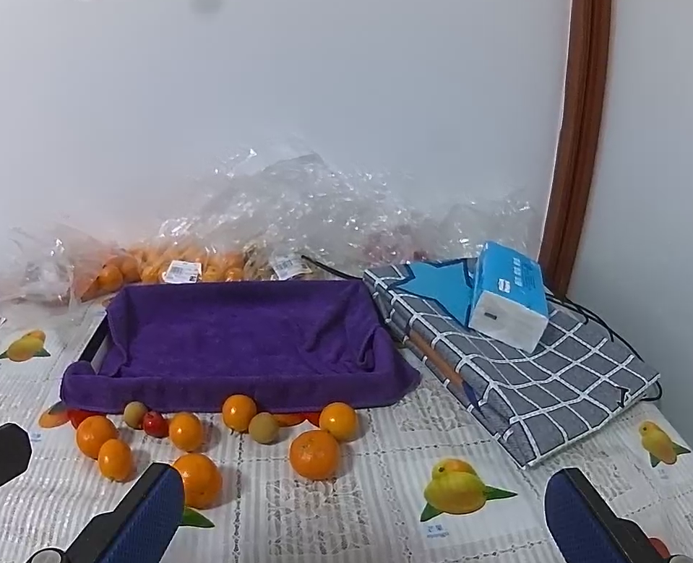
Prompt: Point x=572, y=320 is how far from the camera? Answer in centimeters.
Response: 52.5 centimeters

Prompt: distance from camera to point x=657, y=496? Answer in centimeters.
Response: 30.0 centimeters

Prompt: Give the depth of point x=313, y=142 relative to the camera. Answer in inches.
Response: 26.9 inches

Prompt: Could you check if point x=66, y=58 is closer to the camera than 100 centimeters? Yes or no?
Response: yes

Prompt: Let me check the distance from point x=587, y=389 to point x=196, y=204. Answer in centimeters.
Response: 61.0 centimeters

